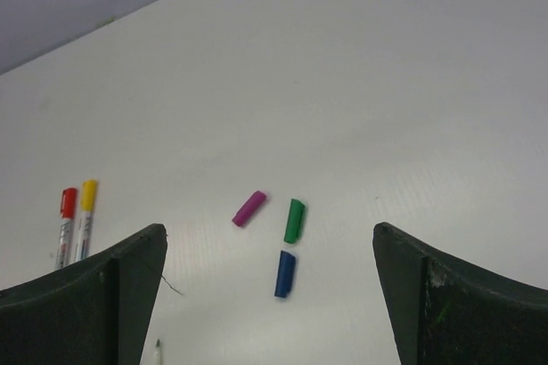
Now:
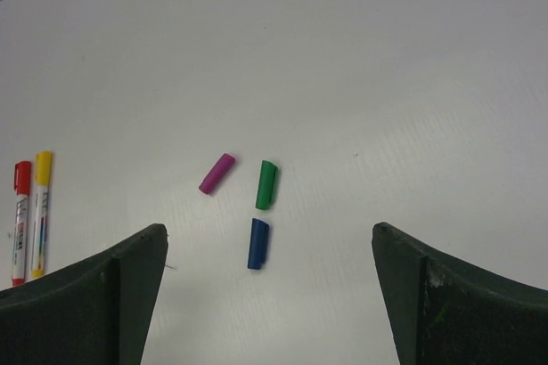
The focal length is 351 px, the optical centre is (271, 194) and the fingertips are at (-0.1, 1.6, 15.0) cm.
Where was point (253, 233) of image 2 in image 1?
[281, 264]
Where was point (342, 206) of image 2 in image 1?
[363, 243]
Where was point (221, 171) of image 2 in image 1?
[253, 206]
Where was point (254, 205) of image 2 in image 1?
[282, 238]
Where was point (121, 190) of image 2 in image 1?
[159, 218]
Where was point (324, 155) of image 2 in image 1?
[348, 197]
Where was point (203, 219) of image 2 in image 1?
[235, 249]
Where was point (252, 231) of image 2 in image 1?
[280, 262]
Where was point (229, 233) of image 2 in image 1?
[258, 263]
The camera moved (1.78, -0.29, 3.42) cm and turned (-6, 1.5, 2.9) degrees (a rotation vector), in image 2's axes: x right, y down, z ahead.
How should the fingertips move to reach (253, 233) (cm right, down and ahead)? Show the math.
Match in image 1: (281, 264)
Lens distortion: small
With the camera's turn undone = (281, 264) rotated by (6, -1.5, -2.9) degrees = (274, 226)
Parallax in x = 274 - 253 = 21 px
Pixels from centre = 274 - 271 = 3 px
Depth = (focal length * move right - pixels from centre * move ahead) / parallax = (351 * 1.78 - 3 * 3.42) / 21 = (624.78 - 10.26) / 21 = 614.52 / 21 = 29.3 cm
Right of the camera = (x - centre x) * depth / focal length = (253 - 271) * 29.3 / 351 = -1.5 cm
Down from the camera = (y - centre y) * depth / focal length = (233 - 194) * 29.3 / 351 = 3.3 cm
From the fingertips = (right, down, depth) - fingertips = (-1.5, 3.3, 29.3) - (-0.1, 1.6, 15.0) = (-1.4, 1.7, 14.3) cm
Between the fingers? no
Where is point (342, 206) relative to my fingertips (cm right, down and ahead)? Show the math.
Match in image 1: (363, 243)
Lens distortion: small
With the camera's turn undone = (363, 243) rotated by (6, -1.5, -2.9) degrees = (354, 201)
Parallax in x = 354 - 342 = 12 px
Pixels from centre = 354 - 271 = 83 px
Depth = (focal length * move right - pixels from centre * move ahead) / parallax = (351 * 1.78 - 83 * 3.42) / 12 = (624.78 - 283.86) / 12 = 340.92 / 12 = 28.4 cm
Right of the camera = (x - centre x) * depth / focal length = (342 - 271) * 28.4 / 351 = 5.7 cm
Down from the camera = (y - centre y) * depth / focal length = (206 - 194) * 28.4 / 351 = 1.0 cm
From the fingertips = (right, down, depth) - fingertips = (5.7, 1.0, 28.4) - (-0.1, 1.6, 15.0) = (5.8, -0.6, 13.4) cm
Between the fingers? no
